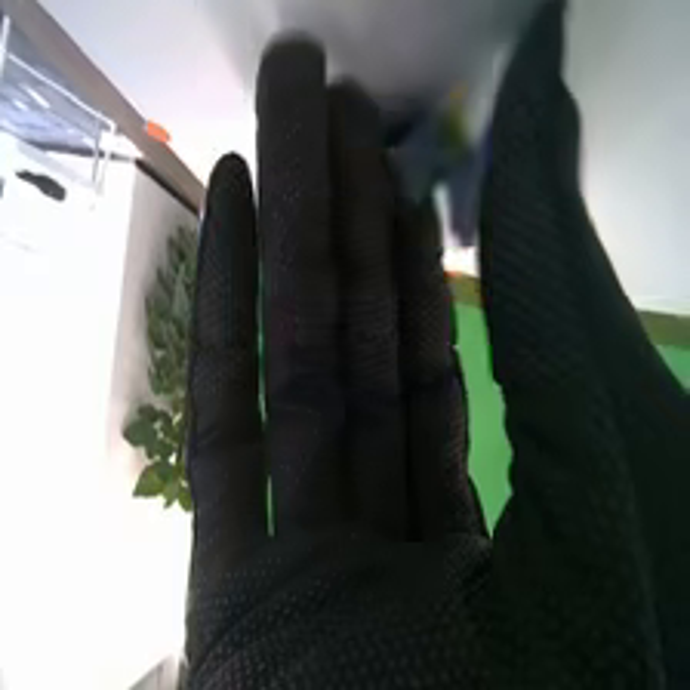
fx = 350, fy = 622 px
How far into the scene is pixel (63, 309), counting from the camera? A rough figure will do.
around 89 inches
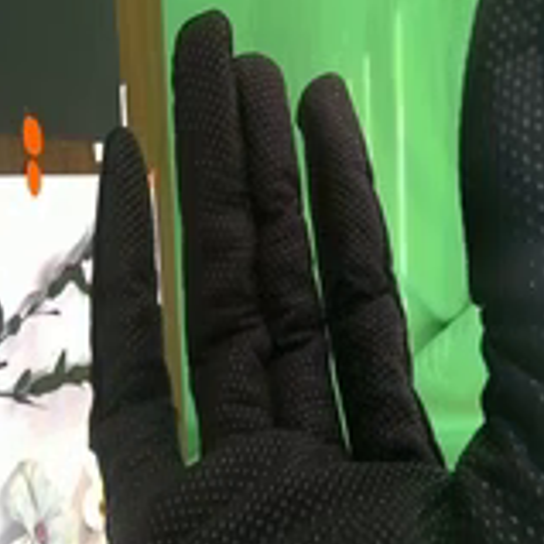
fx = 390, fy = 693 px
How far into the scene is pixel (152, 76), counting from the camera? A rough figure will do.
around 17 inches
